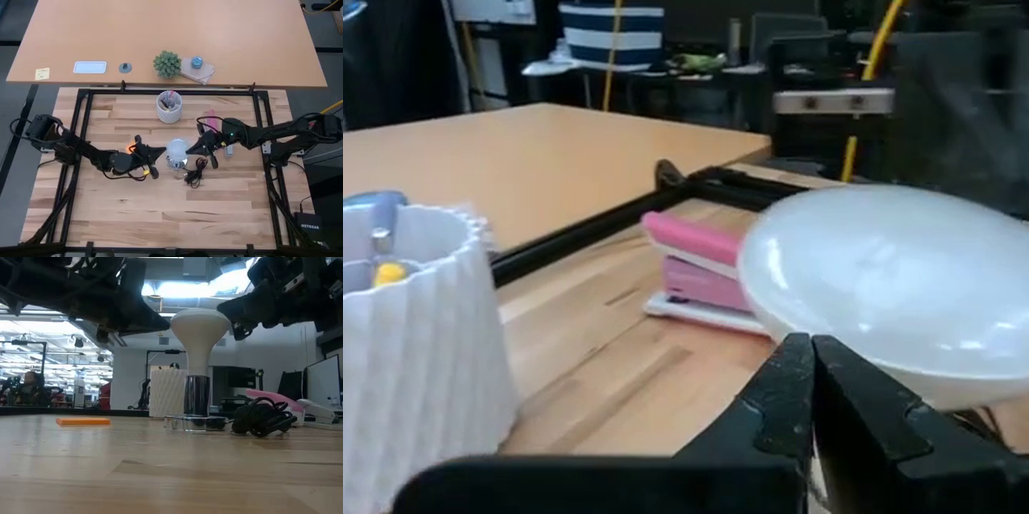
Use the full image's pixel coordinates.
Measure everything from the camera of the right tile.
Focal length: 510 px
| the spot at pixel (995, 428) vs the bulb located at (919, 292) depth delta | 0.169 meters |
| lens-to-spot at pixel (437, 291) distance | 0.231 meters |
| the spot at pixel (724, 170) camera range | 0.675 meters |
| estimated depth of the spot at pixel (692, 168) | 0.780 meters |
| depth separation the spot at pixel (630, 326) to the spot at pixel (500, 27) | 2.921 meters |
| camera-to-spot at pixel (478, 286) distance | 0.258 meters |
